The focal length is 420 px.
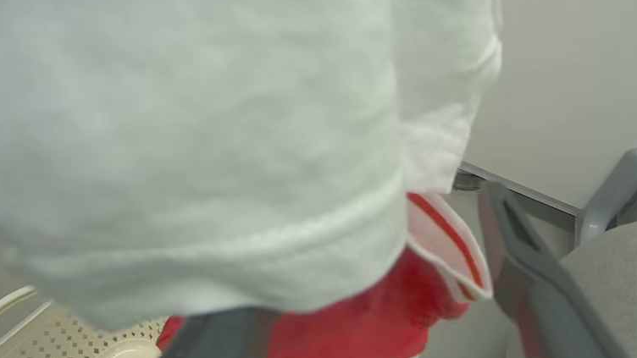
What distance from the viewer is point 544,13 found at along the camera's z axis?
0.528m

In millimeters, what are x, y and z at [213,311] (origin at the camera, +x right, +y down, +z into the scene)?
(-17, 22, 74)

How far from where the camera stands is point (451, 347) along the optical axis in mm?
593

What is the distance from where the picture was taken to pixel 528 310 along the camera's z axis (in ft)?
0.225

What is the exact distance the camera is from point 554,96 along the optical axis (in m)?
0.590

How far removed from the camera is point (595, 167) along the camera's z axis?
626 mm

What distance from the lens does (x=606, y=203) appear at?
0.646 meters

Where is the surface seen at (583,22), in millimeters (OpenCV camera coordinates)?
(361, -218, 506)

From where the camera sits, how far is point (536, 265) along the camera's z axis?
2.80 inches

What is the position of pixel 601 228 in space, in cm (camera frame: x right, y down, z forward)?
(50.1, 9.0, 65.8)

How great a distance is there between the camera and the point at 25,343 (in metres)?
0.471

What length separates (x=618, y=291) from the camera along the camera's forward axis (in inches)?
11.98
